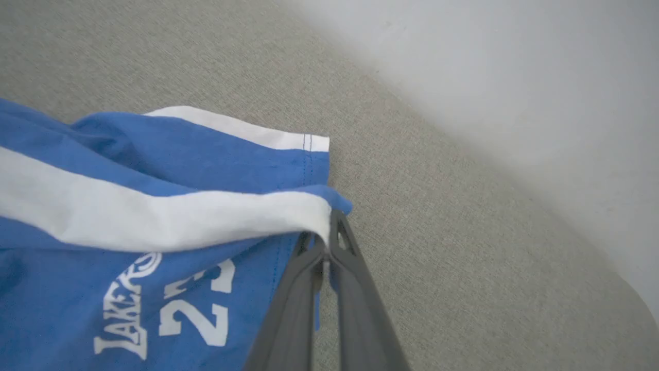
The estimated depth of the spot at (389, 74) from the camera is 0.324 m.
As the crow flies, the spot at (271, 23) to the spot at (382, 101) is 0.141 m.
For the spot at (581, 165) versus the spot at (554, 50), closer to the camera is the spot at (554, 50).
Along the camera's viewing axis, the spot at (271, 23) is 0.255 m out.
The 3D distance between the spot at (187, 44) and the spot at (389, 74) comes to 0.232 m.
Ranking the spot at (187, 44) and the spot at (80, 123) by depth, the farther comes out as the spot at (187, 44).
